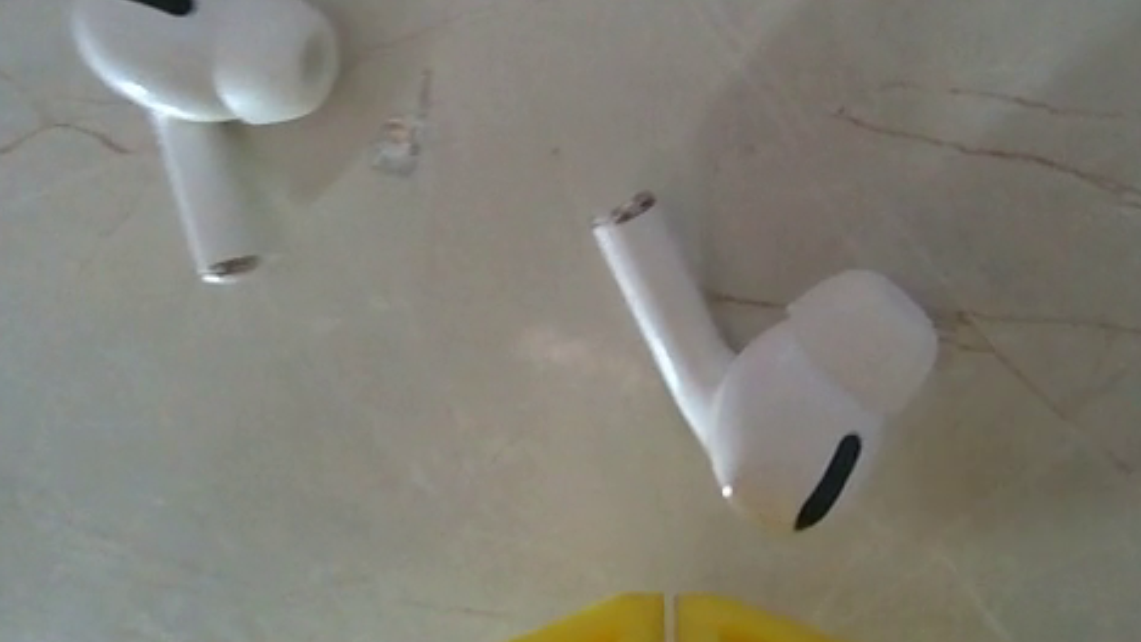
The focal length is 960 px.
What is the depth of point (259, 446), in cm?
11.3
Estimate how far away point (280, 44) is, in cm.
8.8
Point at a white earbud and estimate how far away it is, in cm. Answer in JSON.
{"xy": [787, 414], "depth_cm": 8.4}
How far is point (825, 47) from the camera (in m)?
0.080
